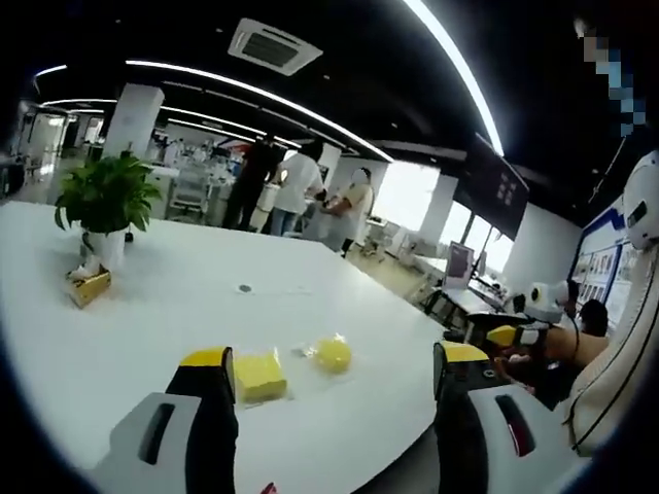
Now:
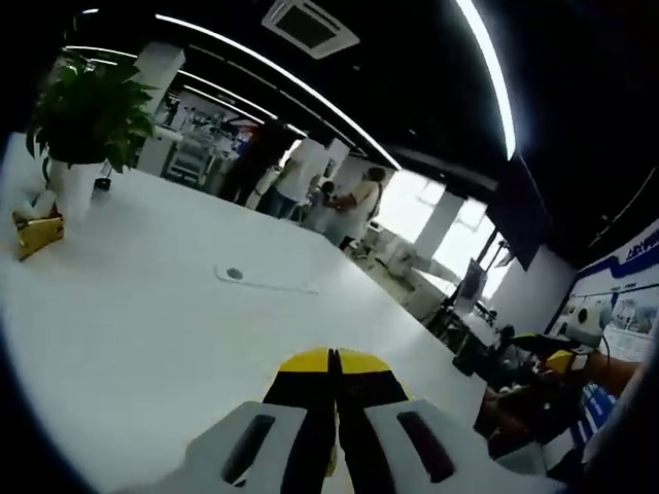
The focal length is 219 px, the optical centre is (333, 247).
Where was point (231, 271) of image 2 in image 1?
[242, 287]
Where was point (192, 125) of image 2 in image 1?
[184, 157]
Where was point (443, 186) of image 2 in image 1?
[437, 170]
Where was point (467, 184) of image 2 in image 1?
[461, 164]
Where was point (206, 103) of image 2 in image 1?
[193, 131]
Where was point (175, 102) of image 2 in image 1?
[163, 137]
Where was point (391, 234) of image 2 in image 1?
[395, 225]
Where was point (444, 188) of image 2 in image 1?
[438, 172]
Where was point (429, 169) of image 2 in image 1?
[420, 156]
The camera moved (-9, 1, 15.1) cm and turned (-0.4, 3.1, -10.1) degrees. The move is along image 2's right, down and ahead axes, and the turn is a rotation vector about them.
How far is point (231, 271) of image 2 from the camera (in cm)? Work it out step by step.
Same point in image 1: (242, 287)
Lens distortion: too large to triangulate
Depth ≈ 47.3 cm
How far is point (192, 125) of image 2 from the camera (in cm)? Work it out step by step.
Same point in image 1: (184, 157)
Lens distortion: too large to triangulate
Depth ≈ 384.4 cm
